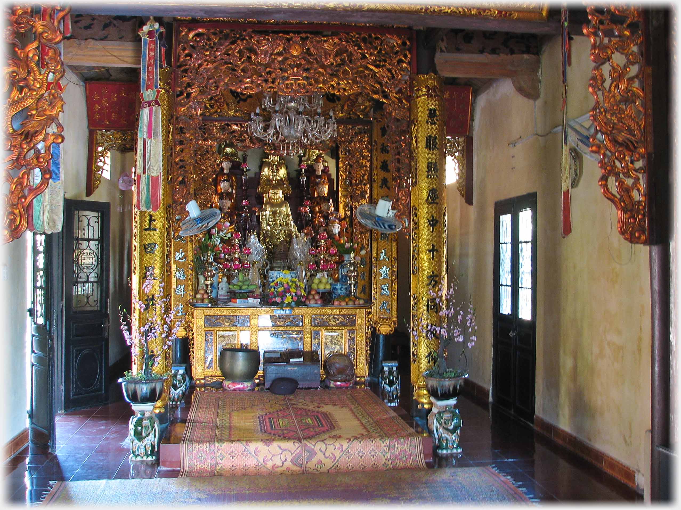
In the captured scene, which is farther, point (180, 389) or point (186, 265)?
point (186, 265)

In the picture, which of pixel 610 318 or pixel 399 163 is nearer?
pixel 610 318

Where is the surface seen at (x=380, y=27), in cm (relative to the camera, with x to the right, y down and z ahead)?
(35, -201, 523)

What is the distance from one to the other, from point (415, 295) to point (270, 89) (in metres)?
2.25

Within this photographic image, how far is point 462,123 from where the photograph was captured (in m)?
6.78

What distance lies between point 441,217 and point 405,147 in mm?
812

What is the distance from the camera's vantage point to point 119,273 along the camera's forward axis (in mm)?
8617

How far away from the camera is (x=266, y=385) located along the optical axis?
20.9 feet

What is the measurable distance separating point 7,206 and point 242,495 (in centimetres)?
238

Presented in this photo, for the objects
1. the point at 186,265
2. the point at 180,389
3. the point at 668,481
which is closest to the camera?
the point at 668,481

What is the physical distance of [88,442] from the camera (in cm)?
512

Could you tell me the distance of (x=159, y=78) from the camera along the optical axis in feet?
16.7

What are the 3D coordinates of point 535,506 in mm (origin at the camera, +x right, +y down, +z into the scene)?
(1220, 1574, 3705)

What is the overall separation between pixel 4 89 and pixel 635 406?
14.1 feet

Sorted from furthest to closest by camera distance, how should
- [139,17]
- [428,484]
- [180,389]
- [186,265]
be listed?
[186,265] > [180,389] > [139,17] > [428,484]

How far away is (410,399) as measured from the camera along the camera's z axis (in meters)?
6.46

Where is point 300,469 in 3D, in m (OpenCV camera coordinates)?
(-0.30, 1.62, 4.46)

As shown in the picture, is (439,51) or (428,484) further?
(439,51)

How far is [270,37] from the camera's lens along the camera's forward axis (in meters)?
5.14

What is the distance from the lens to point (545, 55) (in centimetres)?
570

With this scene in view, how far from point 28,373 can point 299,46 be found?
3792 mm

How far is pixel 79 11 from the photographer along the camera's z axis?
13.6ft

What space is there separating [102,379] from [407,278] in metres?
5.49
